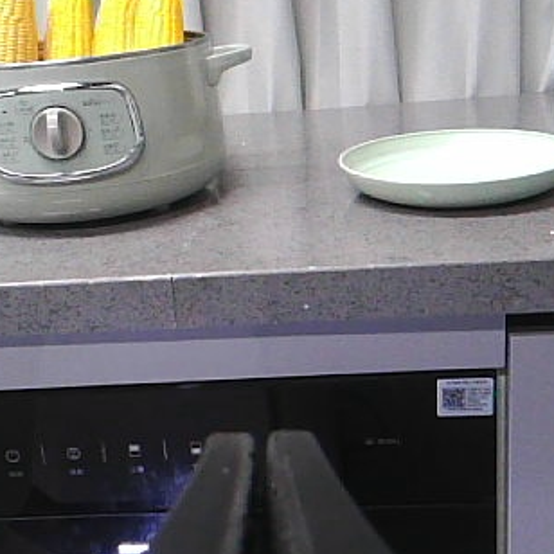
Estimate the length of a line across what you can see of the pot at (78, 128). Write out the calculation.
Physical size ~ 12.2 cm
Edge pixels: (73, 60), (86, 218)
Size in the image = sqrt((86 - 73)**2 + (218 - 60)**2) = 159 px
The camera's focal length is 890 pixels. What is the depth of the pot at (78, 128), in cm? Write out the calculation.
Distance from the camera = focal length * physical size / size in the image = 890 * 12.2 / 159 = 68.3 cm
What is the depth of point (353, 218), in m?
0.70
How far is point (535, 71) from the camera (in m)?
1.17
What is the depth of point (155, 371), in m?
0.65
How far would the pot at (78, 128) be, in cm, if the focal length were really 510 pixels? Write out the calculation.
Distance from the camera = focal length * physical size / size in the image = 510 * 12.2 / 159 = 39.1 cm
